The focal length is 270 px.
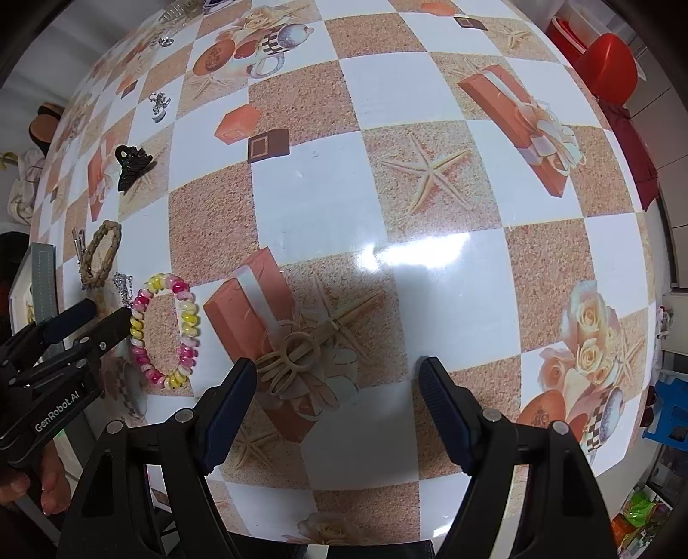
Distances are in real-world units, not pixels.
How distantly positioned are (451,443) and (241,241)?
13.4cm

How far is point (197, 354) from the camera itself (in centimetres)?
13.8

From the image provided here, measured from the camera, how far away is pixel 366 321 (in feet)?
0.407

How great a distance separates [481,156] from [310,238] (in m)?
0.104

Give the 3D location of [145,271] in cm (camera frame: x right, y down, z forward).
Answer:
(-13.0, -1.5, 14.5)

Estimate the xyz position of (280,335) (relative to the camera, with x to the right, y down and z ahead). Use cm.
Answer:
(-2.8, 2.1, 13.0)

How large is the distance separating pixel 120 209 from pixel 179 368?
137 millimetres

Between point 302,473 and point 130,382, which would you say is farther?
point 130,382

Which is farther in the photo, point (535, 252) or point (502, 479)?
point (535, 252)

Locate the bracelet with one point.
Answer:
[165,331]

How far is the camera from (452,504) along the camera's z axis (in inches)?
4.53

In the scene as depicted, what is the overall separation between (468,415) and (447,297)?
0.198ft

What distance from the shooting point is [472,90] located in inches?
4.43

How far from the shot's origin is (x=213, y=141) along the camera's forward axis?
0.137 m

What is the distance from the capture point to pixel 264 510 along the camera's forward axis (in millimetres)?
133

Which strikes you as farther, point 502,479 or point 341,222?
point 341,222

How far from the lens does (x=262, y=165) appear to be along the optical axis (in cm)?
13.2

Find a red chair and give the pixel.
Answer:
(606, 64)

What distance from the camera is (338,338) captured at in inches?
4.96
